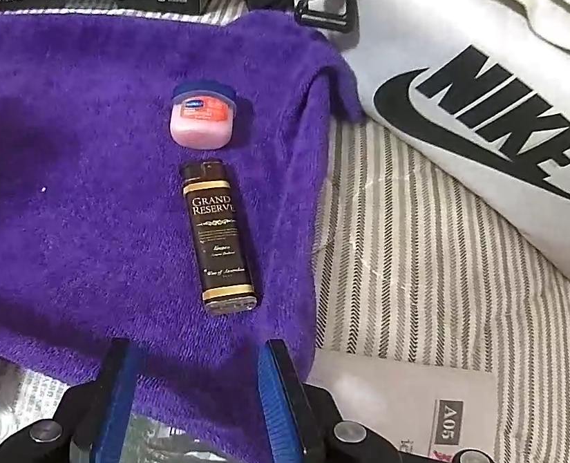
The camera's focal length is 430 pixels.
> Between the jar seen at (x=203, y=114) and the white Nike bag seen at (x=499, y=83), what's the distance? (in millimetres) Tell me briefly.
The distance is about 152mm.
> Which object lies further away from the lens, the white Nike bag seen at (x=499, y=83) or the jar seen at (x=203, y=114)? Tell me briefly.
It would be the jar.
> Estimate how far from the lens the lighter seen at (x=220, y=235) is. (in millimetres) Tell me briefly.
I'd estimate 191mm.
